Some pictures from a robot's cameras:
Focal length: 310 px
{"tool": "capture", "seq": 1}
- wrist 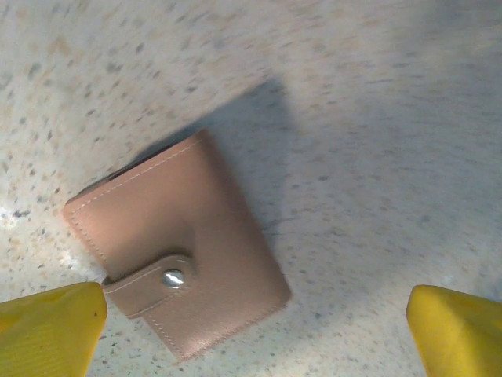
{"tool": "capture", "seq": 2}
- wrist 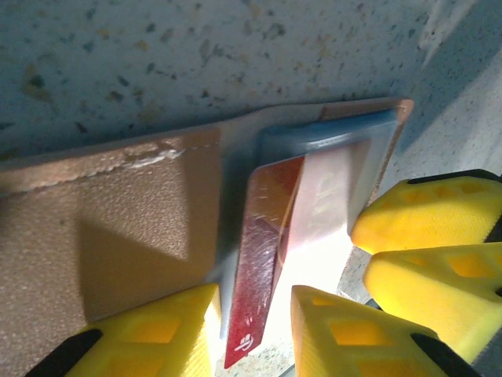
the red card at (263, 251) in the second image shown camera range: 0.095 meters
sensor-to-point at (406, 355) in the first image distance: 0.250 meters
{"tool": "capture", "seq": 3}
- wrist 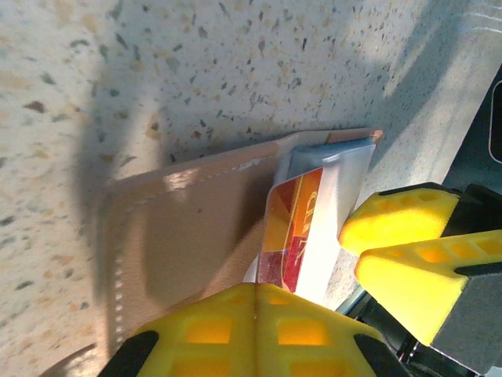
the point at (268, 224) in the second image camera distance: 0.090 meters
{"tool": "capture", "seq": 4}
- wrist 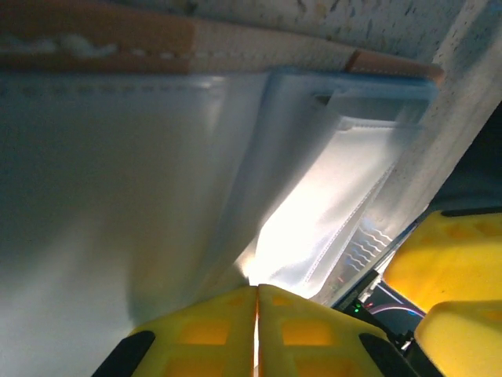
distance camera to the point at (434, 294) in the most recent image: 0.117 meters
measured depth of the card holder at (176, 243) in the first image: 0.143 meters
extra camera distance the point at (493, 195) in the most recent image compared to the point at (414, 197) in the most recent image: 0.194 meters
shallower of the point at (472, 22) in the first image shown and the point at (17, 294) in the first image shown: the point at (17, 294) in the first image shown
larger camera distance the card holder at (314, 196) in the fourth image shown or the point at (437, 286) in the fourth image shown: the point at (437, 286) in the fourth image shown
